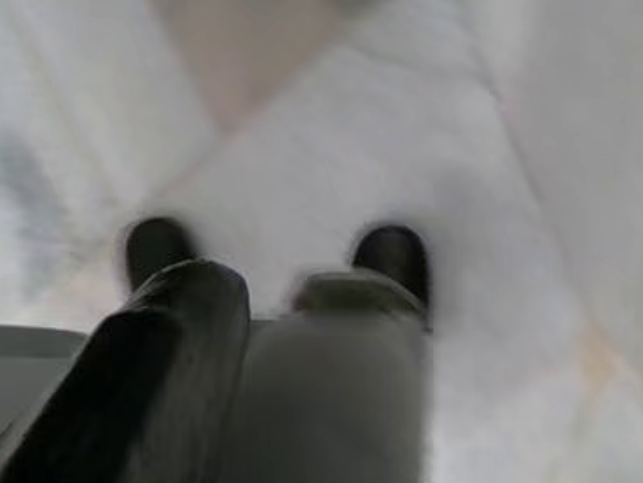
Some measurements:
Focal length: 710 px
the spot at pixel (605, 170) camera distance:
55.5 cm
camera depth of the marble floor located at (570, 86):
54.9 cm
